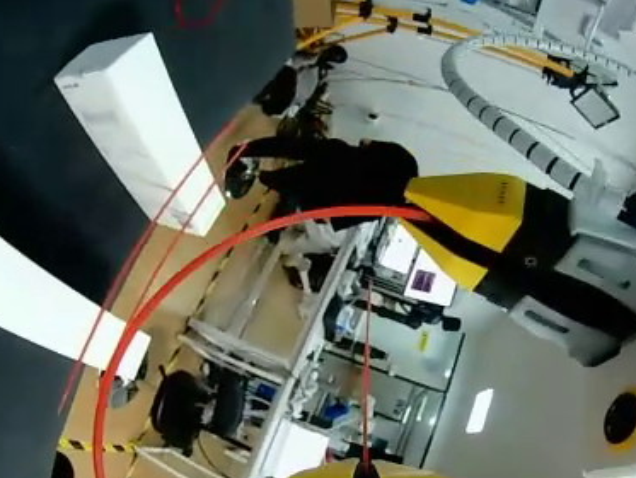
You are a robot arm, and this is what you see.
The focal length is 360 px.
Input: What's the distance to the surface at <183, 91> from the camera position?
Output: About 0.49 meters from the camera.
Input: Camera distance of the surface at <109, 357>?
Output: 0.34 meters or so.
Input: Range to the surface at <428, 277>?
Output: Estimated at 2.42 meters.
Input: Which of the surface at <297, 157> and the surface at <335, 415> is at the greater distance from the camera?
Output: It's the surface at <335, 415>.
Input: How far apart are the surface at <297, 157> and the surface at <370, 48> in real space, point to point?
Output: roughly 1.21 meters
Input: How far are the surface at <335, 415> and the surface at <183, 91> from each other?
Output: Straight line: 3.31 meters.
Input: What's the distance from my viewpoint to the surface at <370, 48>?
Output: Its depth is about 2.29 meters.
